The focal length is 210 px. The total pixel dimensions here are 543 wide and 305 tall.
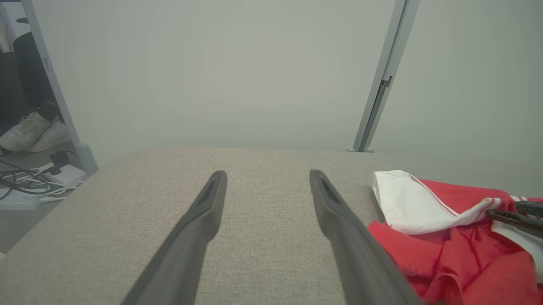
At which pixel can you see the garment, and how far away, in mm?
(449, 237), 227 mm

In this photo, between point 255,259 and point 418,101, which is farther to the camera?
point 418,101

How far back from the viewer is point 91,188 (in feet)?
1.064

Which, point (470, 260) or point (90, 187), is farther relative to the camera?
point (90, 187)

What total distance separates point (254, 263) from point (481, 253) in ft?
0.785

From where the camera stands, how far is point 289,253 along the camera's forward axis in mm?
229

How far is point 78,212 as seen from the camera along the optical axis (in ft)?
0.894

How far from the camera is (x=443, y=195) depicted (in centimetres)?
28.2

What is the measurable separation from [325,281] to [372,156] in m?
0.332

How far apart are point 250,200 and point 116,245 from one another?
0.165 m

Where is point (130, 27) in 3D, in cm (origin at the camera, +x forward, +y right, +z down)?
(53.5, -37.8, -36.1)

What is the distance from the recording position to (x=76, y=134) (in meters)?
0.675

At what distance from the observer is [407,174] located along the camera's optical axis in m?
0.314

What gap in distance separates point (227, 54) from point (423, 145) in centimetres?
79.7

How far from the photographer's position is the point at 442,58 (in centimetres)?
64.3

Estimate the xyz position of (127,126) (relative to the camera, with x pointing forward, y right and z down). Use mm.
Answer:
(675, -476, -119)

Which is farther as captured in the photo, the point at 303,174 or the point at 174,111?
the point at 174,111

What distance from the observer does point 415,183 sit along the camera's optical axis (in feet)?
0.990
